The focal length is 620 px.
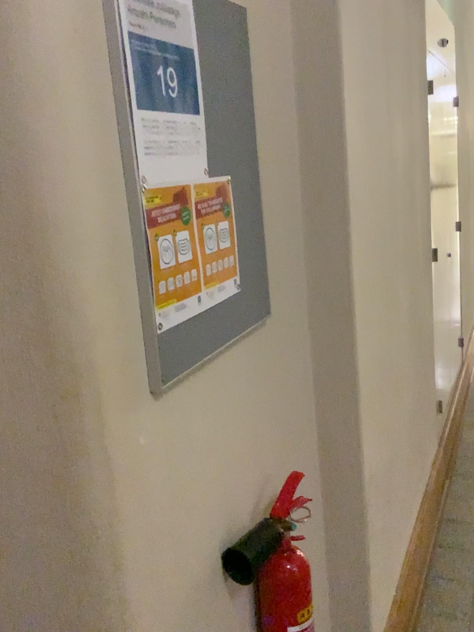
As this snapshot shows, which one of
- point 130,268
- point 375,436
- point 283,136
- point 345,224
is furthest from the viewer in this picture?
point 375,436

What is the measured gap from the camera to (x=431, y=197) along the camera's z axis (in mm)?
3516

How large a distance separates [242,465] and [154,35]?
2.58 feet

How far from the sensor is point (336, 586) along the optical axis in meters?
1.72

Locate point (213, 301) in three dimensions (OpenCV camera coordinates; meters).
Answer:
(-0.04, -0.03, 1.05)

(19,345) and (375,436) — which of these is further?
(375,436)

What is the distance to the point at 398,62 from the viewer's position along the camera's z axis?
7.02 ft

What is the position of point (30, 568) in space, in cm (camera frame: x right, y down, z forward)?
(-28, 34, 85)

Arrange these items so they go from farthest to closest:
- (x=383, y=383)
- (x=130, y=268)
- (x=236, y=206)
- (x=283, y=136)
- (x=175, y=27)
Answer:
1. (x=383, y=383)
2. (x=283, y=136)
3. (x=236, y=206)
4. (x=175, y=27)
5. (x=130, y=268)

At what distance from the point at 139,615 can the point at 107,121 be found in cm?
68

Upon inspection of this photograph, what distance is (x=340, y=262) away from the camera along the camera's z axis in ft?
4.94

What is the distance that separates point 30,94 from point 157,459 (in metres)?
0.54

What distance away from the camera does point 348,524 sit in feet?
5.42

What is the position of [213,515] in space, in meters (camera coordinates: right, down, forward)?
(-0.04, 0.35, 1.11)

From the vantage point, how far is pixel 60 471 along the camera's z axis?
2.62ft

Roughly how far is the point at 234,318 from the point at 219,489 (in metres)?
0.31

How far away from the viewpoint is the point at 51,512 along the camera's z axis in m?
0.82

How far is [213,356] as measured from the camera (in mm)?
1094

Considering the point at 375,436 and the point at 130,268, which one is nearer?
the point at 130,268

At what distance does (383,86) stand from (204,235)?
1225mm

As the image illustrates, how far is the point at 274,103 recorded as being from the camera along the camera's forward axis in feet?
4.36

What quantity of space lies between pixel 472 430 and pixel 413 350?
4.58 feet
